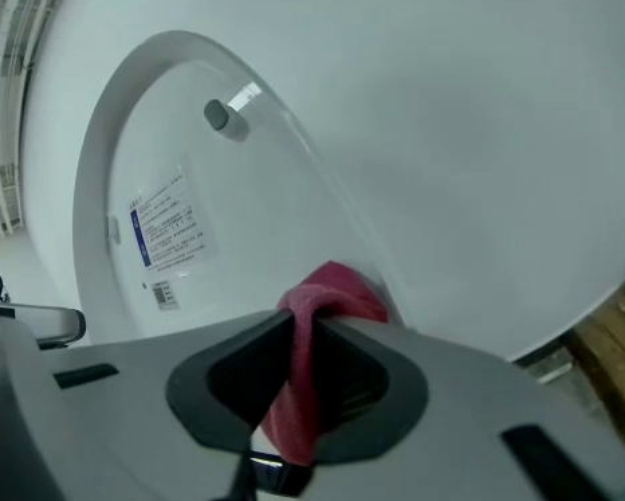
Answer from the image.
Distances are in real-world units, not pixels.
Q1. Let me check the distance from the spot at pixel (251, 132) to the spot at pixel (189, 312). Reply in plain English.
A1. The distance is about 213 millimetres.

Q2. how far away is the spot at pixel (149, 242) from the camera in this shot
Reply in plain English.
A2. It's about 216 millimetres away.

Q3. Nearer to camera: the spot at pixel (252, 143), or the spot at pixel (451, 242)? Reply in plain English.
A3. The closer one is the spot at pixel (252, 143).

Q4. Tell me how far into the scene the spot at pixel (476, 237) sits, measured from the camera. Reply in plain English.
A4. 168 millimetres, roughly.

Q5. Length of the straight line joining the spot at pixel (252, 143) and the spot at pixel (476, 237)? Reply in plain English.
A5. Approximately 226 millimetres.

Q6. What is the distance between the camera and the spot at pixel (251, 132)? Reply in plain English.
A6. Roughly 146 millimetres.

